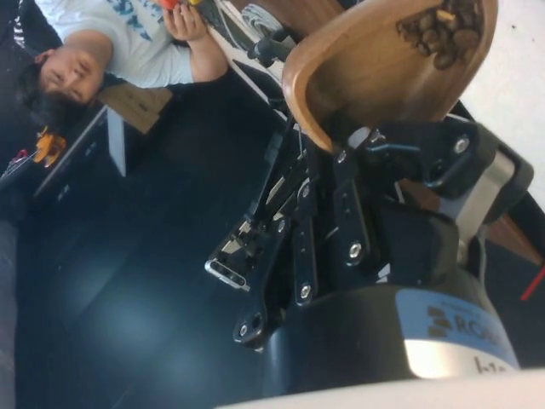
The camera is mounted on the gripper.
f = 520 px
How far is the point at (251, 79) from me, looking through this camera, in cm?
170.5 centimetres.

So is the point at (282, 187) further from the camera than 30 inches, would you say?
Yes.

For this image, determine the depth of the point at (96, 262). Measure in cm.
286.9 centimetres.

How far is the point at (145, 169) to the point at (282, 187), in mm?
2257 millimetres.

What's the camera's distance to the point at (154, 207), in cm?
284.1 centimetres.

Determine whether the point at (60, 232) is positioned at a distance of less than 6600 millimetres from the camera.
Yes.

